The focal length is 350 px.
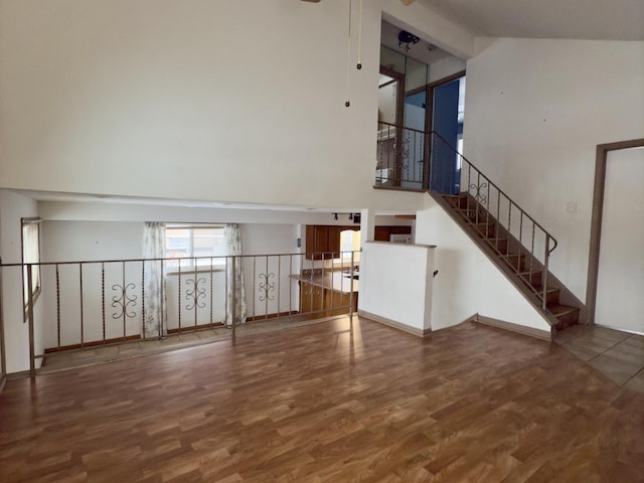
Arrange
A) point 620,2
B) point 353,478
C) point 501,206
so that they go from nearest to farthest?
point 353,478 → point 620,2 → point 501,206

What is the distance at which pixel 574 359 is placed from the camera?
11.7ft

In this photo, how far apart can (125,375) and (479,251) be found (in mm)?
4387

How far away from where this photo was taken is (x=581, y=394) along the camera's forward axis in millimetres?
2850

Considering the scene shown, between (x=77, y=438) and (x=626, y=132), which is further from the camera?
(x=626, y=132)

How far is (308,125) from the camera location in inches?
164

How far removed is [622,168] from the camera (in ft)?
14.6

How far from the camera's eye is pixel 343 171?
14.9 feet

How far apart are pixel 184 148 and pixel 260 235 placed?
4997mm

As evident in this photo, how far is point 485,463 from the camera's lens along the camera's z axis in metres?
2.02

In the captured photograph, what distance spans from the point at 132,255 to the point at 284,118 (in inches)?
189

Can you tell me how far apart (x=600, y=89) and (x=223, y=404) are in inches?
232

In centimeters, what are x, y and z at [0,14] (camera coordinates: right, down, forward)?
(-242, -171, 260)

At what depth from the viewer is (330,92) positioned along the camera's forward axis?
4.32 m

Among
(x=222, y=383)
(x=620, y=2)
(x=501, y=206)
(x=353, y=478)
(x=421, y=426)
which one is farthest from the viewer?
(x=501, y=206)

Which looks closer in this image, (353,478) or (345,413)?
(353,478)

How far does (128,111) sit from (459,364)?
12.9 ft

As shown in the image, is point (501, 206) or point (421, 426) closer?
point (421, 426)

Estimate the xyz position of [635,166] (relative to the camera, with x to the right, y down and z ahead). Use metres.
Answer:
(3.94, -0.94, 4.34)

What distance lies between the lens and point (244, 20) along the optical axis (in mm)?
3633

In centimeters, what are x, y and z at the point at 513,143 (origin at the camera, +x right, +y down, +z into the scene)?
(309, -158, 556)

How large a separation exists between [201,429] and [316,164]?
3.07 m

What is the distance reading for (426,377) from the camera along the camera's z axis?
3107 mm
